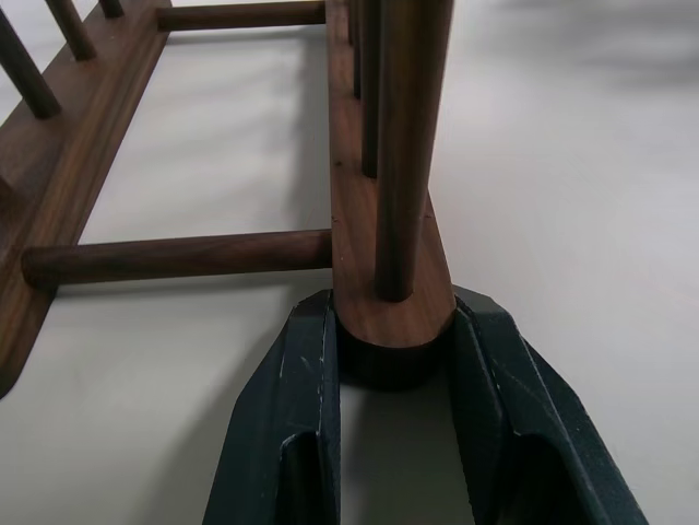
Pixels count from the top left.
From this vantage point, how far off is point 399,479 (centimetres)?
about 8.1 centimetres
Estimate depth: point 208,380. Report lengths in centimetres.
about 9.5 centimetres
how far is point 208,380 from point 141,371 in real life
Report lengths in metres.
about 0.016 metres
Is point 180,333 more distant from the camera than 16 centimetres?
no
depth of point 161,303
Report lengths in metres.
about 0.109 metres
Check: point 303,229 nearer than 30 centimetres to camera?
yes
